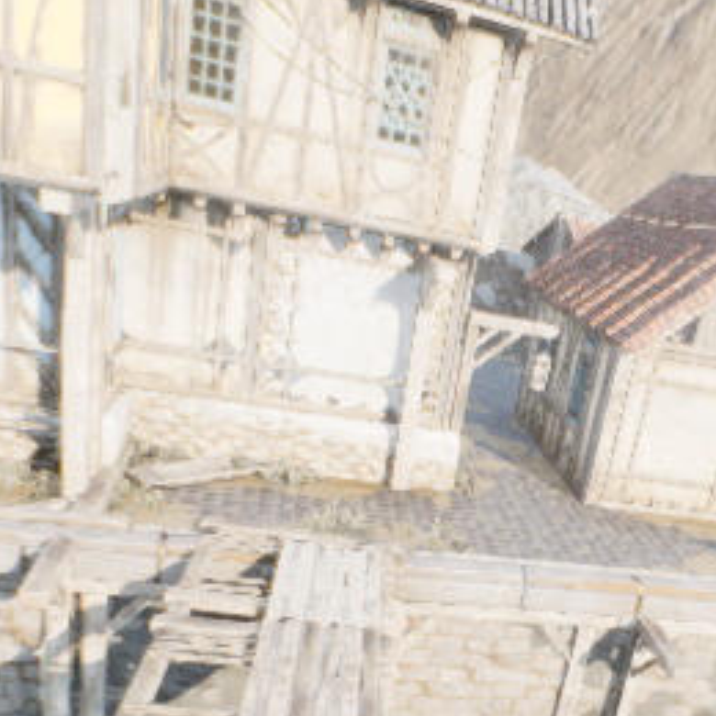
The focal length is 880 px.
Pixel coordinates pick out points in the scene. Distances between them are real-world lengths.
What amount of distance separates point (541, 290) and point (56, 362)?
1055 centimetres

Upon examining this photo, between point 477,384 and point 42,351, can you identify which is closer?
point 42,351

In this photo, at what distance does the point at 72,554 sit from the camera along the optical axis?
11077 millimetres

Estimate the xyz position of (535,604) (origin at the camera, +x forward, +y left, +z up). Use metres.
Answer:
(11.62, -2.41, -3.38)

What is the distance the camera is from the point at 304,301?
14.5m

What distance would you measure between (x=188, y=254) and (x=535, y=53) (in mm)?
68481

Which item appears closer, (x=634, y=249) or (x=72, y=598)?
(x=72, y=598)

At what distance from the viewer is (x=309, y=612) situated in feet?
31.6

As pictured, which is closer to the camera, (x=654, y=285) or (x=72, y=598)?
(x=72, y=598)

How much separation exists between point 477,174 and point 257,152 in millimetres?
3034

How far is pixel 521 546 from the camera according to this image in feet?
42.6

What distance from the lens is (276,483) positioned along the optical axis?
14.1 m

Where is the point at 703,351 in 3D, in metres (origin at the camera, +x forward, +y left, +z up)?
(14.64, -5.92, 0.17)

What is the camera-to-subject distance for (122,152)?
409 inches

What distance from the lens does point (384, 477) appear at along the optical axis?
14.9 m

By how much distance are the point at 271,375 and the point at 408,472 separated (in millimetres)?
2593

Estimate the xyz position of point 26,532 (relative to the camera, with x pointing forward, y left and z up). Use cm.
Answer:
(1115, 371, -214)

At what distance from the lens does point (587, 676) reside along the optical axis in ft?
39.5

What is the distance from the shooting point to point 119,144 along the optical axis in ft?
34.1

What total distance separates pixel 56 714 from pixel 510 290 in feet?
71.8

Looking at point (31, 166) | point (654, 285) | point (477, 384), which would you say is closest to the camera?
point (31, 166)

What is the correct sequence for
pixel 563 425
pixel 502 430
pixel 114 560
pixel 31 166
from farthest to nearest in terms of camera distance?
pixel 502 430
pixel 563 425
pixel 114 560
pixel 31 166

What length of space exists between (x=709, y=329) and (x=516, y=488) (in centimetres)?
439
